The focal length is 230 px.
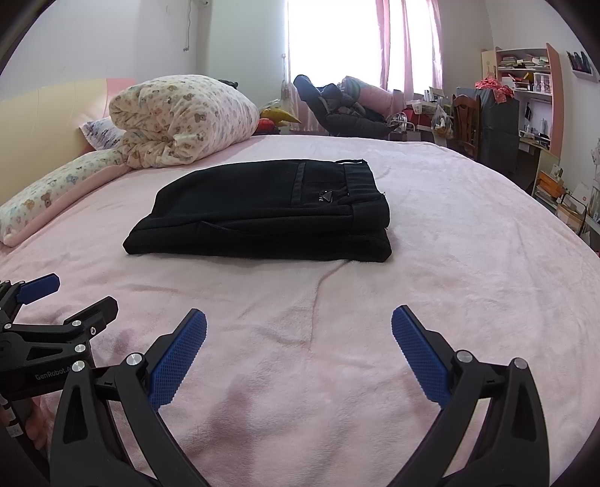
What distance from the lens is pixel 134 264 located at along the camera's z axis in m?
0.221

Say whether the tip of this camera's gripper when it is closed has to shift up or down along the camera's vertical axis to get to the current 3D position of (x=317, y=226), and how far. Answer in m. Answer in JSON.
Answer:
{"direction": "up", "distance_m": 0.053}

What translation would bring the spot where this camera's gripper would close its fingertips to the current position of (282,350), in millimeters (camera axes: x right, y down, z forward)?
(-12, 36, 15)

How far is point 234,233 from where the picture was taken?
22.1 cm

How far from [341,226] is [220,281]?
13.1 cm

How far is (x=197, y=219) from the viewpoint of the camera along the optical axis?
0.765 ft

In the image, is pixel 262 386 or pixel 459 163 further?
pixel 459 163

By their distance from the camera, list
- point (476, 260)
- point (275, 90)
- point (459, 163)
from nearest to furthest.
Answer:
point (476, 260)
point (459, 163)
point (275, 90)

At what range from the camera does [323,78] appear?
1852mm

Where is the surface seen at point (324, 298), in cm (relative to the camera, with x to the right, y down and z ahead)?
(2.1, 4.6, 18.9)

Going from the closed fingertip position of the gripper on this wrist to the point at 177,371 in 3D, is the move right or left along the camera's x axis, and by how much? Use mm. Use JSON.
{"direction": "left", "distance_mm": 50}

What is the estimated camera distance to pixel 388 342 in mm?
143

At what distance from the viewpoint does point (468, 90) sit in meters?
1.177

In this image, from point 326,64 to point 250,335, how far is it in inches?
96.83

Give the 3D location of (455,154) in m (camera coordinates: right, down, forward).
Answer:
(0.731, -0.418, 0.849)

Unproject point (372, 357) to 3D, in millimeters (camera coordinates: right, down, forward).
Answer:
(48, 75, 134)

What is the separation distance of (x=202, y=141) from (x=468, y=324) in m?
0.750

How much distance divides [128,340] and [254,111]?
116.6 centimetres

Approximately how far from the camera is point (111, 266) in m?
0.217

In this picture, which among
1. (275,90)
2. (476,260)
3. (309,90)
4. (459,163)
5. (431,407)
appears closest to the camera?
(431,407)

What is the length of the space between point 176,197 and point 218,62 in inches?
99.12

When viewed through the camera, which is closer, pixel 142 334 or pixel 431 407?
pixel 431 407

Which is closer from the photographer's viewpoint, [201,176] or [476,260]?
[476,260]

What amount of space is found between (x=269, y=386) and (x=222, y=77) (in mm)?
2709

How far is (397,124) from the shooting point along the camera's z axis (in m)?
1.593

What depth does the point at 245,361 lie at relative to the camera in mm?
135

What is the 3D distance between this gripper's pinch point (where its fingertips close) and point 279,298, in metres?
0.064
